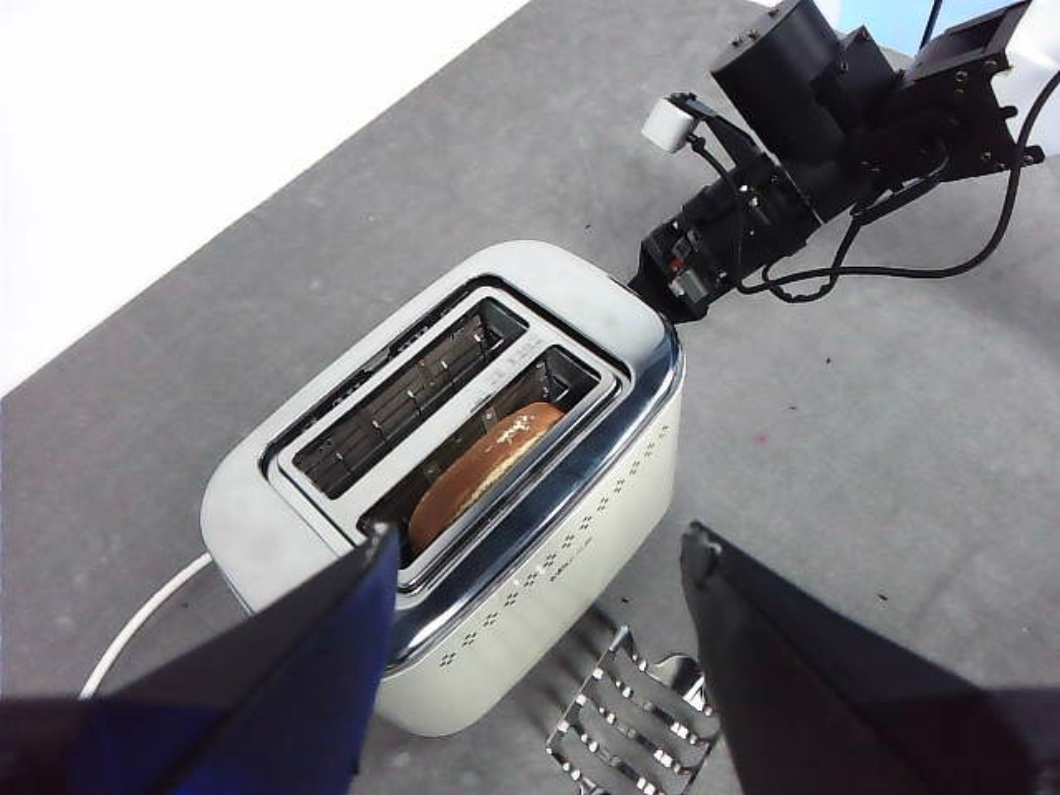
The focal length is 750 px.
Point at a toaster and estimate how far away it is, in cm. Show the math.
Pixel: (524, 323)
Edges: (344, 353), (592, 600)
Apparent span = sqrt((592 - 344)^2 + (600 - 353)^2) = 350 px
True span ≈ 21.1 cm
Distance = focal length * true span / apparent span = 750 * 21.1 / 350 = 45.2 cm
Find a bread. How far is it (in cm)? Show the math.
Pixel: (505, 443)
Edges: (409, 534), (546, 403)
Apparent span = sqrt((546 - 409)^2 + (534 - 403)^2) = 190 px
True span ≈ 9.5 cm
Distance = focal length * true span / apparent span = 750 * 9.5 / 190 = 37.5 cm
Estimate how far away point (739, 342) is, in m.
0.60
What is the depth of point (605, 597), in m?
0.51
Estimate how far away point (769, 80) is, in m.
0.40
